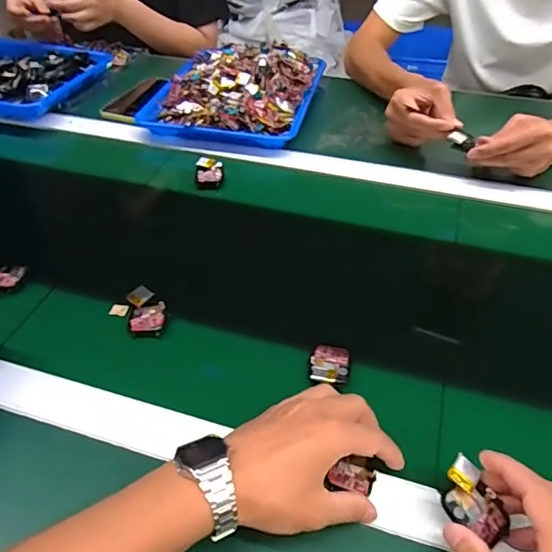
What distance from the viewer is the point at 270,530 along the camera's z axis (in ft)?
1.025

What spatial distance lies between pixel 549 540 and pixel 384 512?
11.3cm

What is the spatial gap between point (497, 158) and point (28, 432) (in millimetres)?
599

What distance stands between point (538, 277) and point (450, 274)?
196 millimetres

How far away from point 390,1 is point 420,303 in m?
0.615

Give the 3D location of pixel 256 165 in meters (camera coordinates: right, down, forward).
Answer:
(-0.026, -0.154, 0.694)

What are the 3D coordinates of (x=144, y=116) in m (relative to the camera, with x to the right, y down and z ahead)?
(-0.198, -0.241, 0.756)

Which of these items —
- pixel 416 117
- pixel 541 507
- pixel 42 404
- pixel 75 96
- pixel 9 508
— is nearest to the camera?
pixel 541 507

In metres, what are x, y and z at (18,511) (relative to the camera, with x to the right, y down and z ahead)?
(-0.199, 0.182, 0.387)

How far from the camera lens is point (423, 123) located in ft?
2.136

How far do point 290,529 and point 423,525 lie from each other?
0.104 metres

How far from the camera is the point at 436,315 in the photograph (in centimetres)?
111.0

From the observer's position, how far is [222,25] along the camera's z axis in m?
1.406

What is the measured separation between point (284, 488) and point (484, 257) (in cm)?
85.9

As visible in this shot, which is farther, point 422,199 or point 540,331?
point 540,331

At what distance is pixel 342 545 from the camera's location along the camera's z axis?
1.114 feet

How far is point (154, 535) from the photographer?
27.6cm

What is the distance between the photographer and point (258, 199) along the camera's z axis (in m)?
0.701

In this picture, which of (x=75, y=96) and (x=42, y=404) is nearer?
(x=42, y=404)

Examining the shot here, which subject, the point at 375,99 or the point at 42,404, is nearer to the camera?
the point at 42,404

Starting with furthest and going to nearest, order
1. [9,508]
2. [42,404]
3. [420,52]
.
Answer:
[420,52]
[42,404]
[9,508]

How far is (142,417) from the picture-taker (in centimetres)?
49.8

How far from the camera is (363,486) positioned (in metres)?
0.365
